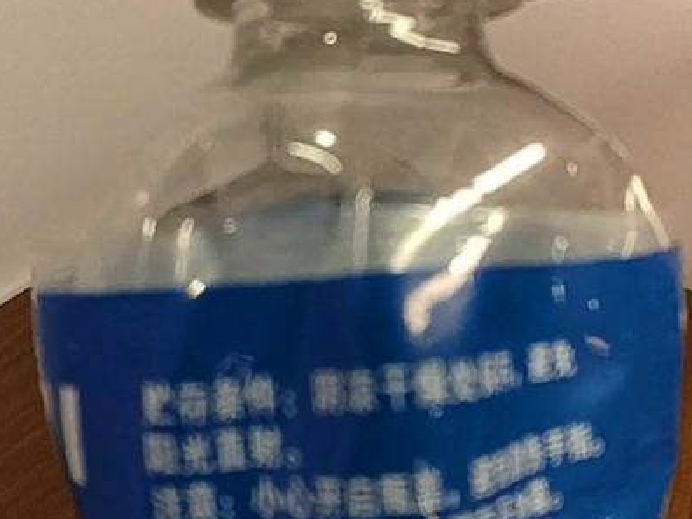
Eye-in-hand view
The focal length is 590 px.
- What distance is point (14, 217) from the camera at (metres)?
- 0.588 metres
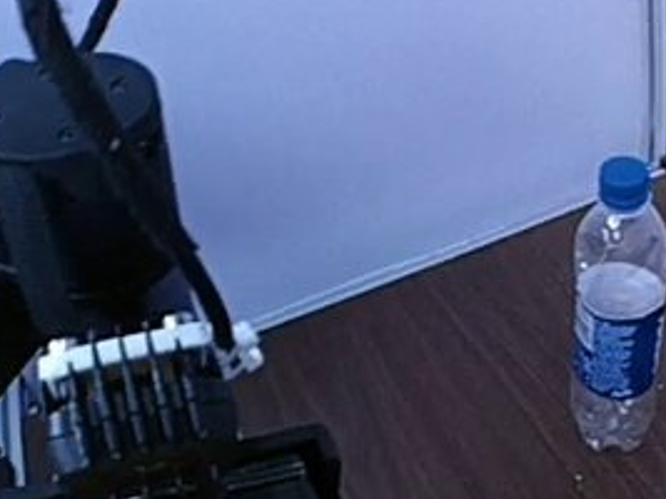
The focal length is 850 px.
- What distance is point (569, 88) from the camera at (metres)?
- 0.825 metres
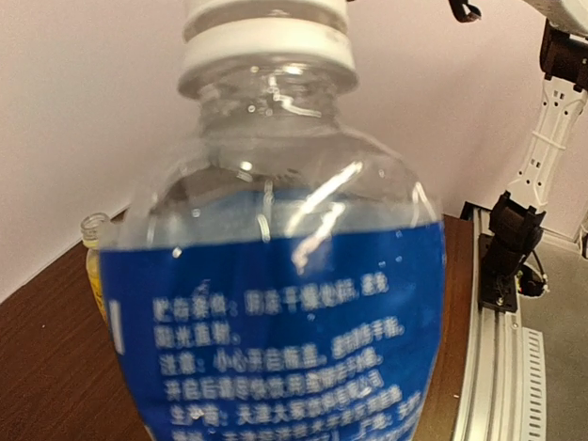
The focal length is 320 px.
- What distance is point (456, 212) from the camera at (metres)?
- 0.679 metres
